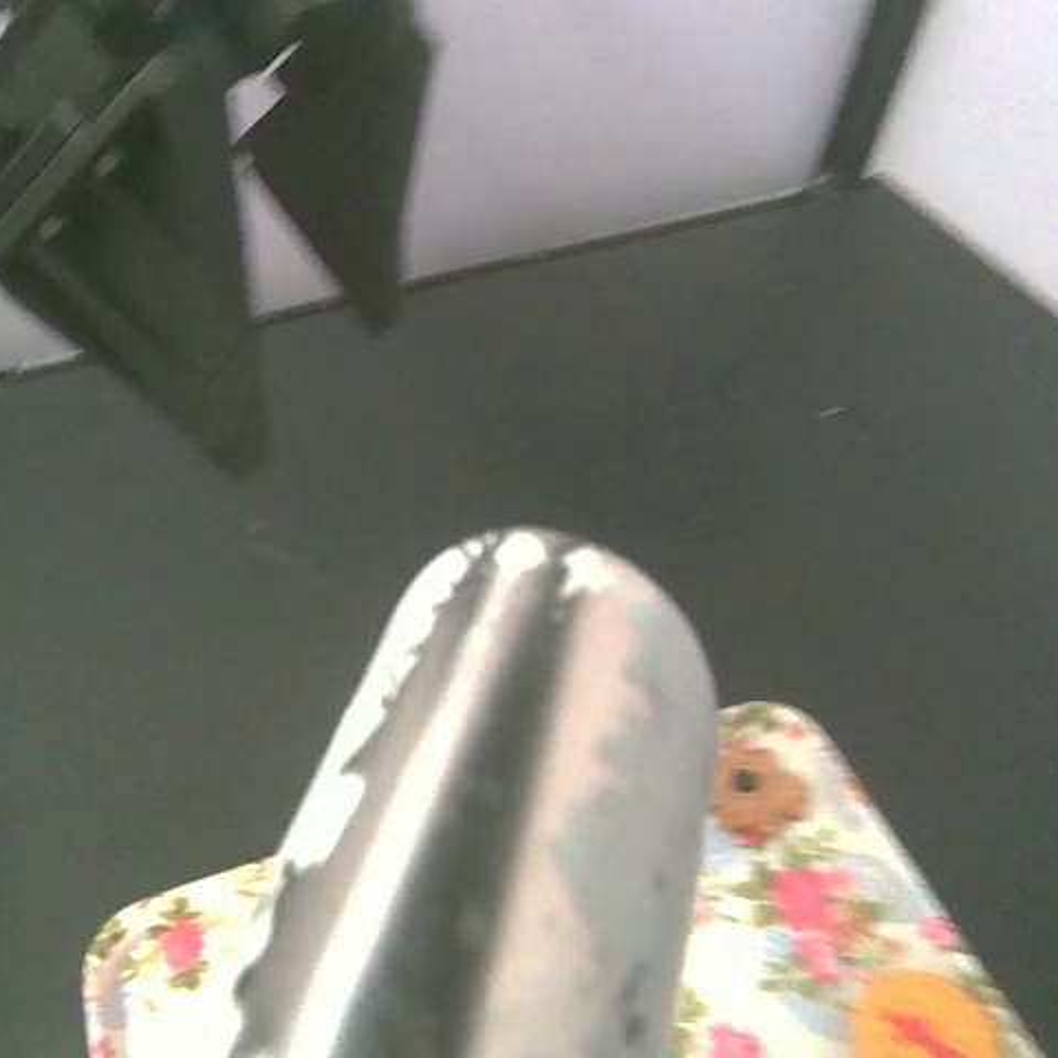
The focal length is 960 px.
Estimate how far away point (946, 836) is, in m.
0.376
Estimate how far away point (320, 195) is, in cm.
28.1
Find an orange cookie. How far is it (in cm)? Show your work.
Location: (922, 1019)
Edge pixels: (854, 1013), (988, 1013)
Span in the image = 988 - 854 = 134 px
Real span ≈ 4.6 cm
Depth = focal length × real span / span in the image = 960 × 4.6 / 134 = 33.0 cm
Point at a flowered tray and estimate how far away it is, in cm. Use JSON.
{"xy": [832, 964], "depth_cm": 34.3}
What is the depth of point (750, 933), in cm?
35.0
